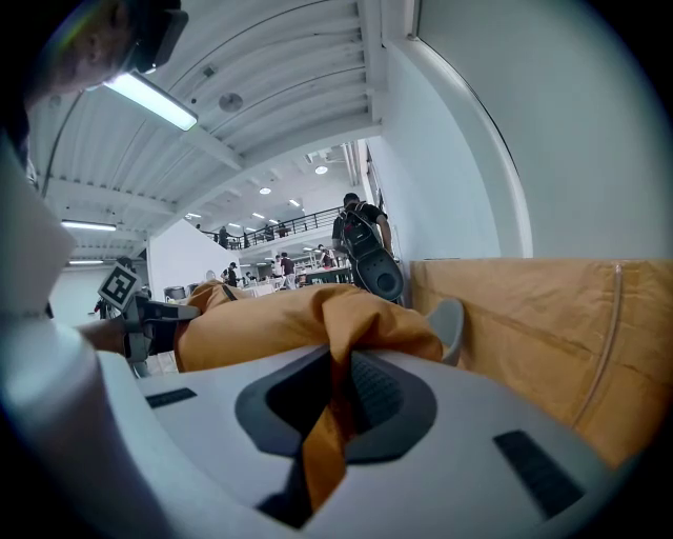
Question: Tell me the distance between the camera and the spot at pixel (437, 240). [cm] Tell me briefly.
Answer: Close to 102 cm.

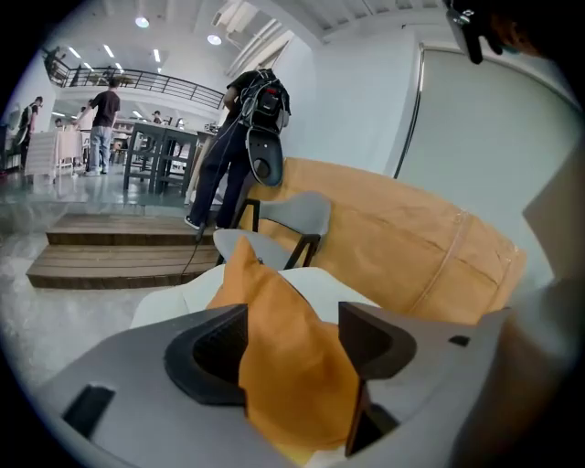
Question: Tell me the distance between the camera and the spot at pixel (237, 258). [cm] Tell me briefly.
Answer: Close to 24 cm.

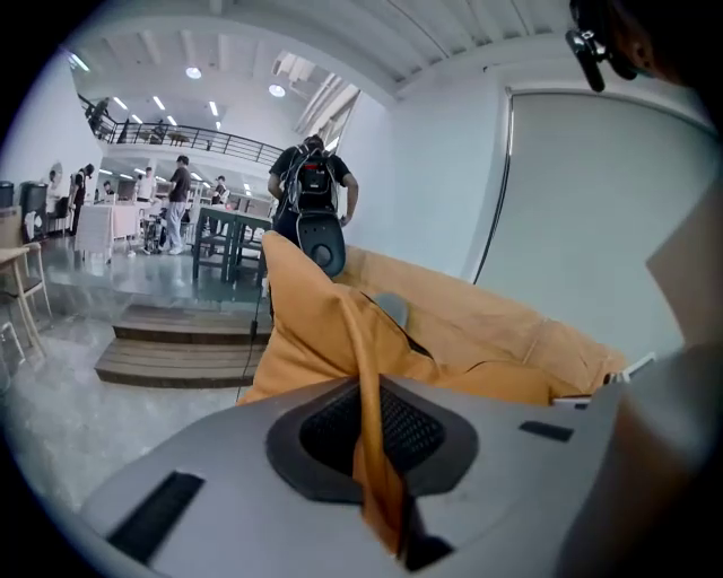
Question: Tell me the distance between the camera and the spot at pixel (408, 199). [cm] Tell me briefly.
Answer: Close to 113 cm.

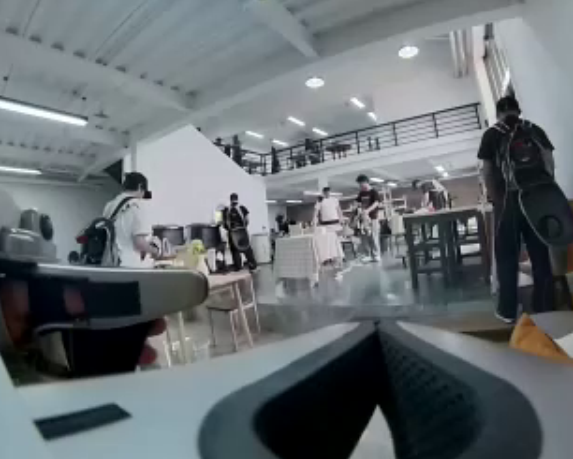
Question: Tell me the distance between the camera and the spot at pixel (326, 296). [cm] Tell me briefly.
Answer: Close to 306 cm.

